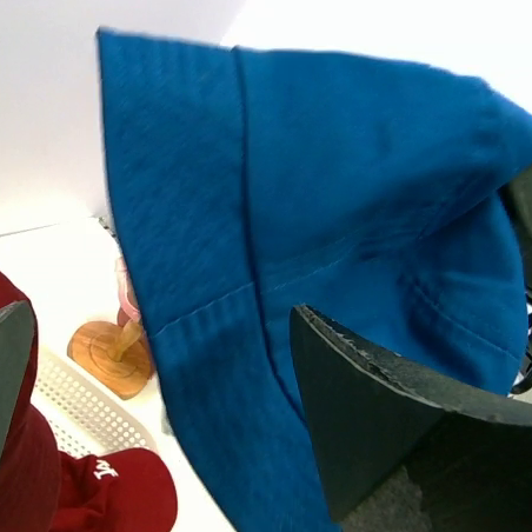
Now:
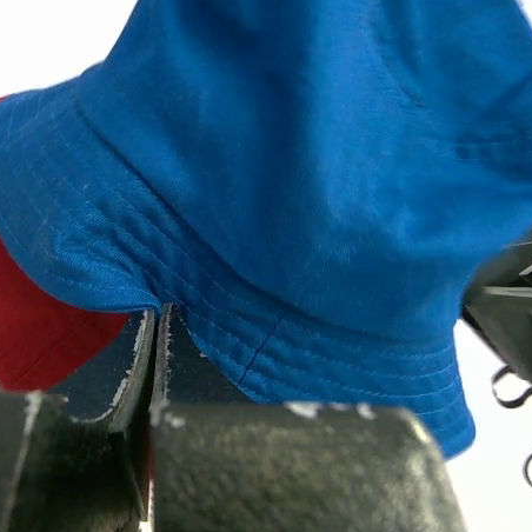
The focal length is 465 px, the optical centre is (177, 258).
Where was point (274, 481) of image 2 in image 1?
on the gripper
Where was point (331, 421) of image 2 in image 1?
on the gripper
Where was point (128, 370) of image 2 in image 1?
on the gripper
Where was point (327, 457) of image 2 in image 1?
on the gripper
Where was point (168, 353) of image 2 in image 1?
on the gripper
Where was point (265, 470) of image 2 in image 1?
on the gripper
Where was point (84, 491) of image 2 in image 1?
on the gripper
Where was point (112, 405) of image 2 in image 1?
on the gripper
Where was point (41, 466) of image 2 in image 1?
on the gripper
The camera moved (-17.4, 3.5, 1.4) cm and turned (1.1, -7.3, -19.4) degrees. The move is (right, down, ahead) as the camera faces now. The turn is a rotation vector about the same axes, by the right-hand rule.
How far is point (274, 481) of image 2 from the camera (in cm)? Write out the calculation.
Same point in image 1: it moves with the camera, so can't triangulate
Estimated depth ≈ 2.9 cm
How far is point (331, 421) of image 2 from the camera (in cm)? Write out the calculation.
Same point in image 1: it moves with the camera, so can't triangulate
Estimated depth ≈ 3.2 cm
